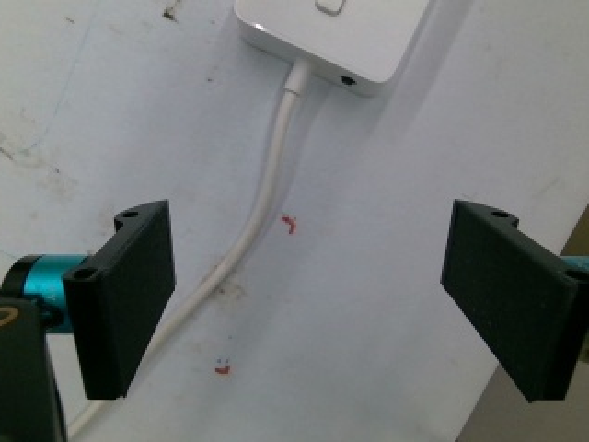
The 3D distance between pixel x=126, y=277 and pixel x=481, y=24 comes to 23.0 cm.
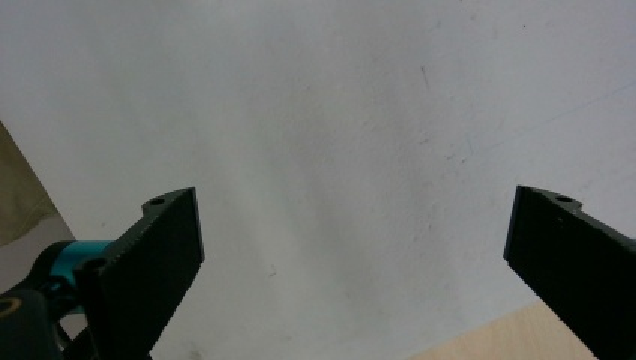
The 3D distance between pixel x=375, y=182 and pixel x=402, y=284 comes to 7.5 cm.
